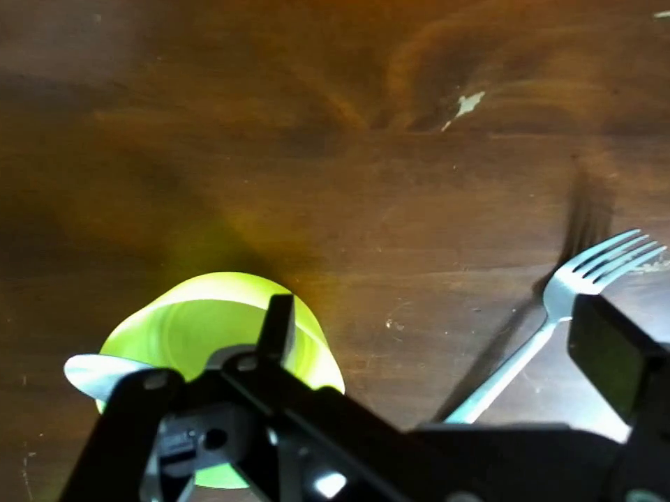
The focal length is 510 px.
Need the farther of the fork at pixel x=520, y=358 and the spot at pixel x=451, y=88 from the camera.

The fork at pixel x=520, y=358.

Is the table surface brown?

Yes, the table surface is brown.

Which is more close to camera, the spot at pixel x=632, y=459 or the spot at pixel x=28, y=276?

The spot at pixel x=632, y=459.

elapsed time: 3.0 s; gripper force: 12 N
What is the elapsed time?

3.0 s

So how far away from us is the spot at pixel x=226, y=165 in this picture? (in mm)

245 mm.

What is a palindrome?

A palindrome is a word or phrase that reads the same forwards and backwards.

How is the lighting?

The lighting is uneven, with dark areas, shadows and a bright glare at the lower right.

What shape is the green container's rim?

Roughly round

